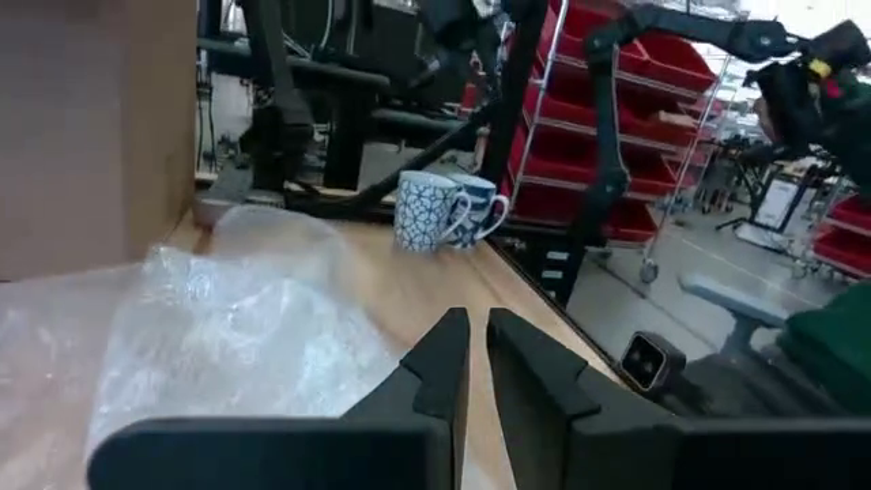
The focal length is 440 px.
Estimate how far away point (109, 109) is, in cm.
34.6
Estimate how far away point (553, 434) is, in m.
0.06
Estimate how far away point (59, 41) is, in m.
0.31
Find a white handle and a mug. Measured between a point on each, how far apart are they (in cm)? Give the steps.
White handle: pixel (497, 199), depth ≈ 75.0 cm
Mug: pixel (430, 196), depth ≈ 67.1 cm
Offset across the image ≈ 11.2 cm
Depth offset = 75.0 - 67.1 = 7.9 cm
Total distance = √(offset across the image² + depth offset²) = √(11.2² + 7.9²) = 13.7 cm
